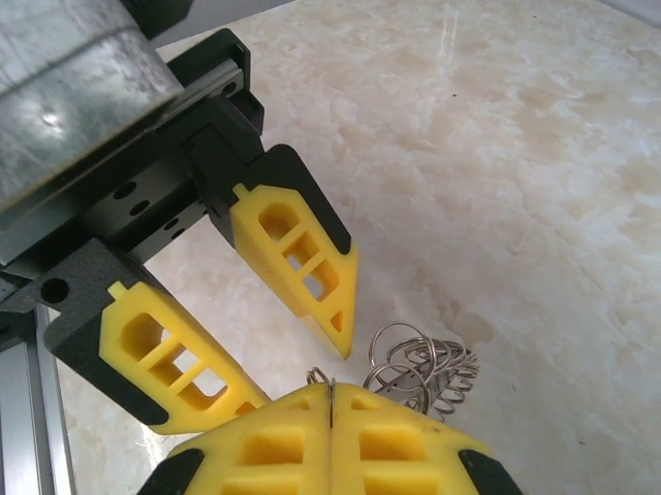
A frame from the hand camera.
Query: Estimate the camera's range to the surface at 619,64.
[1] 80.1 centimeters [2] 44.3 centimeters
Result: 2
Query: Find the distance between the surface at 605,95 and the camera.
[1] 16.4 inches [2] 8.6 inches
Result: 1
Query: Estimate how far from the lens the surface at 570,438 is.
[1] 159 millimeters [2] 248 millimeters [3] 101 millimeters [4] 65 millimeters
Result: 2
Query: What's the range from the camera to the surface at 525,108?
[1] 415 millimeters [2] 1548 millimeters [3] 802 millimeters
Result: 1
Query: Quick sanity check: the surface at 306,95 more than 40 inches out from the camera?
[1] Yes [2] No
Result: 2
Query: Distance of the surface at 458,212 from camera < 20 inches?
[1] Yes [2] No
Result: 1
